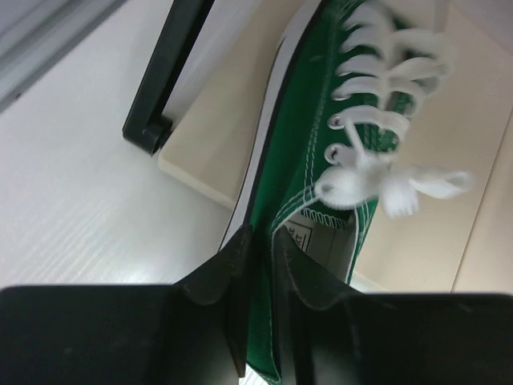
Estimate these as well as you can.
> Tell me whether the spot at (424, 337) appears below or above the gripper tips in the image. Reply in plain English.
The spot at (424, 337) appears below the gripper tips in the image.
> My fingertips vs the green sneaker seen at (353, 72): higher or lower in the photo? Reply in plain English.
The fingertips are lower in the photo.
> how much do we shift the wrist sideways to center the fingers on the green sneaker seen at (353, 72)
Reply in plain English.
The lateral offset of the green sneaker seen at (353, 72) from the gripper fingertips is 1.7 in right.
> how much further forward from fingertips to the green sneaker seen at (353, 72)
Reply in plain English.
The fingertips would draw level with the green sneaker seen at (353, 72) after a forward move of 2.4 in.
